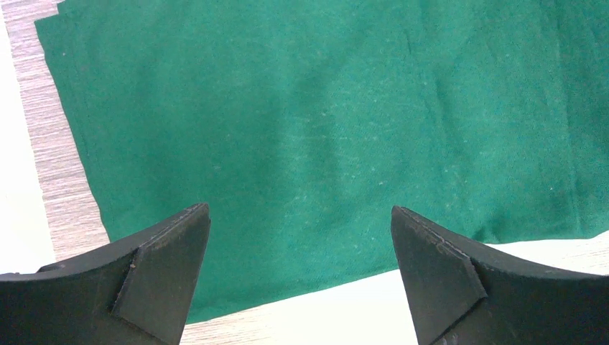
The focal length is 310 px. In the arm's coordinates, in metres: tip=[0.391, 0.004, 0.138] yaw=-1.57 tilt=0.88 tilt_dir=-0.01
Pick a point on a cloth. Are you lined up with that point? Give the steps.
Cloth: pixel (323, 108)
Where the gripper would land if lowered vertically: (300, 196)
Gap right in the image ≈ 0.019 m
Gap up in the image ≈ 0.074 m
Image right, in the arm's axes = (cos(yaw), sin(yaw)) = (cos(-1.57), sin(-1.57)) = (0.001, -1.000)
Image up, in the arm's axes = (-sin(yaw), cos(yaw)) = (1.000, 0.001)
Move = gap right * image right + gap up * image up = 0.019 * (0.001, -1.000) + 0.074 * (1.000, 0.001) = (0.074, -0.019) m
New position = tip + move = (0.391, 0.004) + (0.074, -0.019) = (0.465, -0.015) m
Distance to move = sqrt(0.074^2 + (-0.019)^2) = 0.076 m
Lined up (within 0.02 m)? 0.076 >= 0.02, so no
